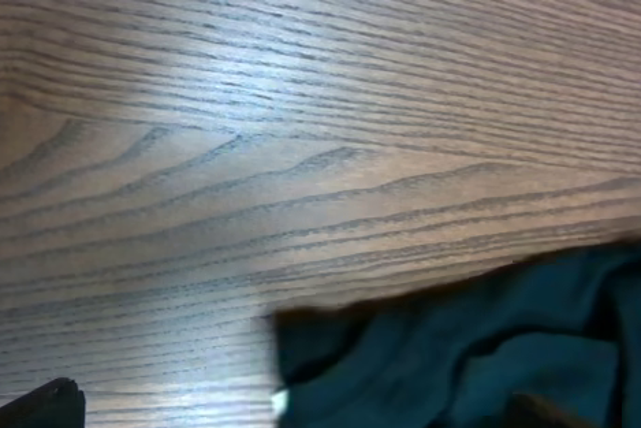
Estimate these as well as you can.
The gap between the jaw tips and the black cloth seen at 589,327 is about 0.262 m.
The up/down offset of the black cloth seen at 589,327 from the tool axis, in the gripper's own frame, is 0.096 m down.
